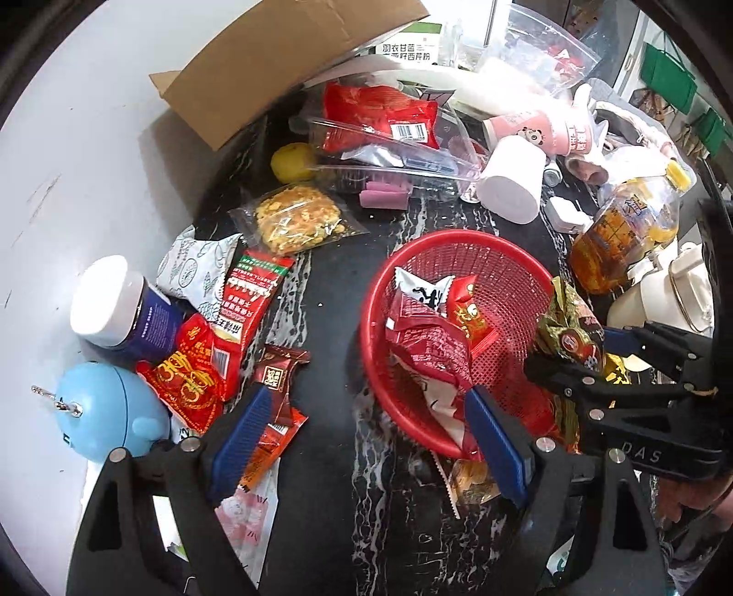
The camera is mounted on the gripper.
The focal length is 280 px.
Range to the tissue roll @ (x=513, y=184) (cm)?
26.4 centimetres
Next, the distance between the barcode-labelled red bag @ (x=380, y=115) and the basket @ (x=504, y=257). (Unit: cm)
21.2 centimetres
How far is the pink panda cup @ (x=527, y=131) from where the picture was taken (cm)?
30.2 centimetres
